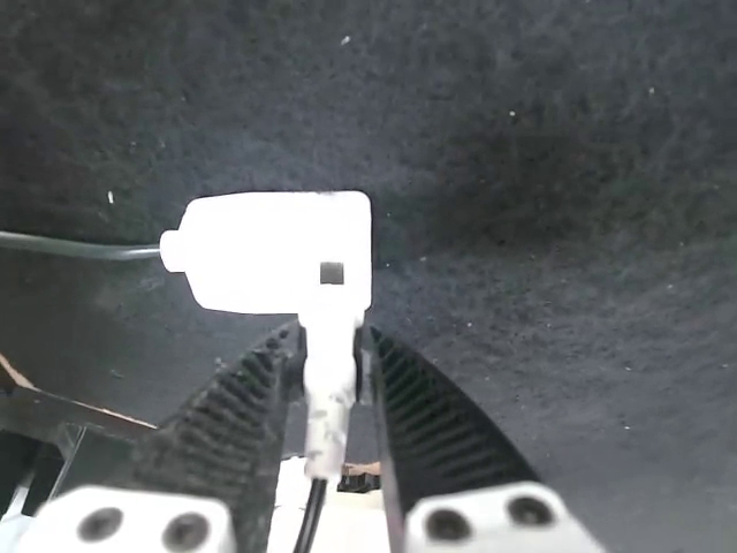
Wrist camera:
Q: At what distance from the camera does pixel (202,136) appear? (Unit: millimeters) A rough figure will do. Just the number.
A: 125
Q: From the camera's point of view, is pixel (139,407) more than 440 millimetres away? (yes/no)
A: No.
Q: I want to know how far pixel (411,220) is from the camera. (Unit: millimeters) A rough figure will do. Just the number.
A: 138
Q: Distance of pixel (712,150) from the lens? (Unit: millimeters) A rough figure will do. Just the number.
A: 117
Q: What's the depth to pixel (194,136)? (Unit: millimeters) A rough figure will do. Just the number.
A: 125
